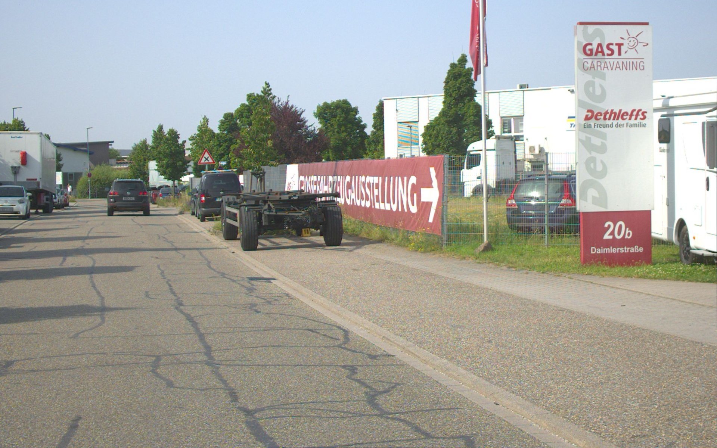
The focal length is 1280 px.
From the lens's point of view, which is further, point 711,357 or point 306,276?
point 306,276

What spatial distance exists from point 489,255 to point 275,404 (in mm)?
15513

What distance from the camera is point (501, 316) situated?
1479cm

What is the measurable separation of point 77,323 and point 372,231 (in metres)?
20.0

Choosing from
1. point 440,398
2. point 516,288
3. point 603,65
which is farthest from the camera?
point 603,65

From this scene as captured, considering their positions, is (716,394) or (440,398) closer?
(716,394)

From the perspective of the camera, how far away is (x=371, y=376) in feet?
35.9

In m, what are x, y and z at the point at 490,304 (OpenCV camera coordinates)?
(1.70, 1.07, 16.19)

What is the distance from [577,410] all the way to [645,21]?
13.0 metres

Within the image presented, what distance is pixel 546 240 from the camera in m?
26.0

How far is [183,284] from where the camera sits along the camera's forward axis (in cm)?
2125

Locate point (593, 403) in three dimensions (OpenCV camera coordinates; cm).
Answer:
(168, 129, 901)

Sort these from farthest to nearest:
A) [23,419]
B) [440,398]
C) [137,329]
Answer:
1. [137,329]
2. [440,398]
3. [23,419]

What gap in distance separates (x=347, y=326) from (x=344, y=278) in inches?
270

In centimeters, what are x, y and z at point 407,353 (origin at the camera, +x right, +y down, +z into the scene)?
(51, 131, 1261)

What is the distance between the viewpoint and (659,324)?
13466 millimetres

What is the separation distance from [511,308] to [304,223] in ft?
51.8

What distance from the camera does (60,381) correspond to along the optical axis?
10669 millimetres

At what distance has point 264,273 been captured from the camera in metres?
23.9

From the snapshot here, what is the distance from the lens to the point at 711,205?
1980cm

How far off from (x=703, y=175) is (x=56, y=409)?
44.4 ft

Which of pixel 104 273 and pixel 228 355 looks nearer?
pixel 228 355

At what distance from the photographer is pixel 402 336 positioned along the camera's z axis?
13.6 metres
